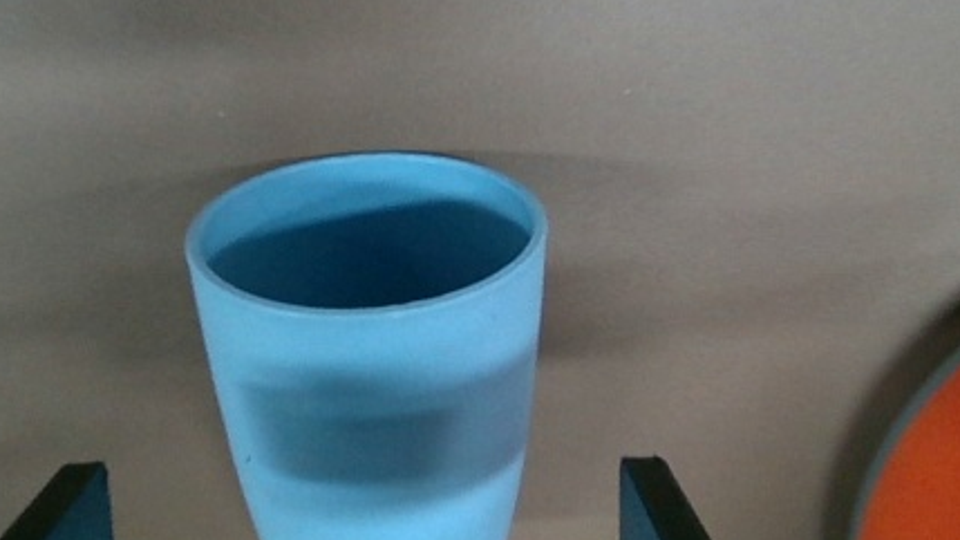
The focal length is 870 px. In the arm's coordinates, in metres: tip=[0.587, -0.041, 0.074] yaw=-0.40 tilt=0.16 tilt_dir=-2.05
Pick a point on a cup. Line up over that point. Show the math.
Cup: pixel (365, 281)
Going straight down, the gripper lands at: (369, 455)
Offset right in the picture ≈ -0.004 m
Offset up in the picture ≈ 0.012 m
Picture right, in the arm's axes = (cos(yaw), sin(yaw)) = (cos(-0.40), sin(-0.40)) = (0.921, -0.389)
Picture up, in the arm's axes = (-sin(yaw), cos(yaw)) = (0.389, 0.921)
Move = offset right · picture right + offset up · picture up = -0.004 · (0.921, -0.389) + 0.012 · (0.389, 0.921) = (0.001, 0.013) m
Target = tip + move = (0.587, -0.041) + (0.001, 0.013) = (0.588, -0.028) m
Length of the move = √(0.001² + 0.013²) = 0.013 m
Lined up before the move (within 0.02 m)? 0.013 < 0.02, so yes
